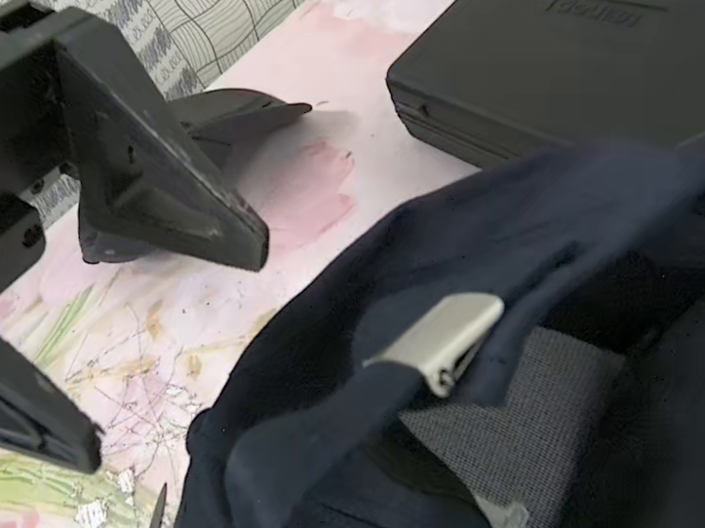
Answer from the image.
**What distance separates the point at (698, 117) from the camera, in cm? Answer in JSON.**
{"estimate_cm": 34.0}

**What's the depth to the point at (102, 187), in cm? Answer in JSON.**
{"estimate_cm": 20.0}

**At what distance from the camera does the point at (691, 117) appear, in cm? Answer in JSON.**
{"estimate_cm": 34.2}

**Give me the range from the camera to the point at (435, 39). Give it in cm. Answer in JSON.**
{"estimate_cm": 46.6}

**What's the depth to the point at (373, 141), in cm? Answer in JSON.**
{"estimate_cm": 53.3}

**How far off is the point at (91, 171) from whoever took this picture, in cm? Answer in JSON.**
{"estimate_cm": 20.0}

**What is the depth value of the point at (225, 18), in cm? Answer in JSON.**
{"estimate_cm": 72.5}

